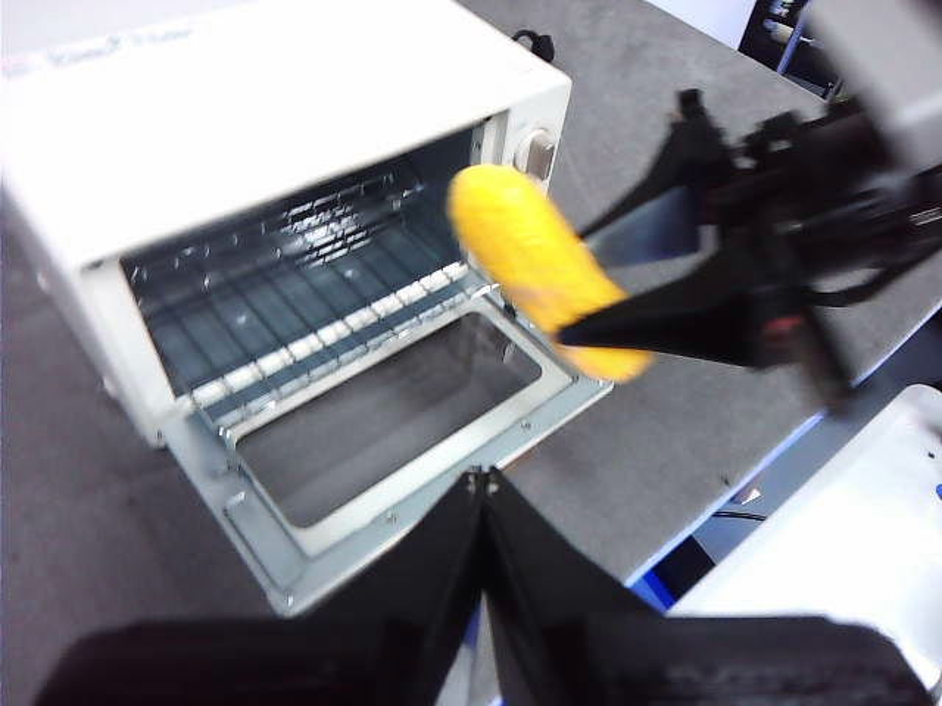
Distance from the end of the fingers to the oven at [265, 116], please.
About 35.7 cm straight-line.
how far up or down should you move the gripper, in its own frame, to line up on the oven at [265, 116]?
Move 6.3 cm up.
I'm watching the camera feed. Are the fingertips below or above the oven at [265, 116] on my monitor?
In the 2D image, the fingertips are below the oven at [265, 116].
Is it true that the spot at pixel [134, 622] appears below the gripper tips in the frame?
Yes.
